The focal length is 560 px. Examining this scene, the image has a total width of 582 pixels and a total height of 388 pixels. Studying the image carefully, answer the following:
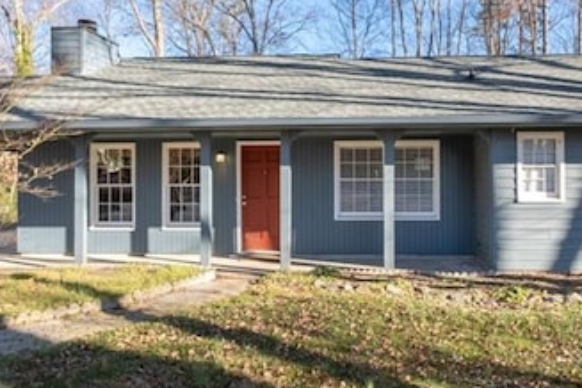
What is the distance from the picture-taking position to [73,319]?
6626mm

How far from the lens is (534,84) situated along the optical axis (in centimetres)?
1018

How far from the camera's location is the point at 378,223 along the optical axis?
34.7 ft

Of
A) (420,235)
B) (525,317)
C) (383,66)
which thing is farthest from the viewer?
(383,66)

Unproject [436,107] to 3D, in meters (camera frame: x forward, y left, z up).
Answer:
(9.13, -2.48, 1.46)

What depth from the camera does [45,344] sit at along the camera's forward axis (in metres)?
5.72

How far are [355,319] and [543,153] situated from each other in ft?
16.1

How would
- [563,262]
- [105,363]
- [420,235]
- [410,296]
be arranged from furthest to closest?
[420,235], [563,262], [410,296], [105,363]

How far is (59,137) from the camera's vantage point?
10.5 metres

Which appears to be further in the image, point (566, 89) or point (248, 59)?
point (248, 59)

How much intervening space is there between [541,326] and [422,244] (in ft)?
15.6

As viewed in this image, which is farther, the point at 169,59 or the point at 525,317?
the point at 169,59

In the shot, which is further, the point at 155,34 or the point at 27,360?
the point at 155,34

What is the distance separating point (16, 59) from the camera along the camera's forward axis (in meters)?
15.6

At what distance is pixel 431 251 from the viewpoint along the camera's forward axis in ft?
34.2

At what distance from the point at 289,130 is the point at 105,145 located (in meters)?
4.09

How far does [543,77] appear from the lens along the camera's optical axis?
1063cm

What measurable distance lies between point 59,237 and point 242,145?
13.0 ft

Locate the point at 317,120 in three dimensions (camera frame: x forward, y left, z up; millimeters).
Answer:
(8877, -453, 1197)

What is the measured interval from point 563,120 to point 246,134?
5.57 metres

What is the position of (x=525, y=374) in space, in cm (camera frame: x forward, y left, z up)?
(437, -190, -145)

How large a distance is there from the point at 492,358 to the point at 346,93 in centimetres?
644

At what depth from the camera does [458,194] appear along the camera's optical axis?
33.8ft
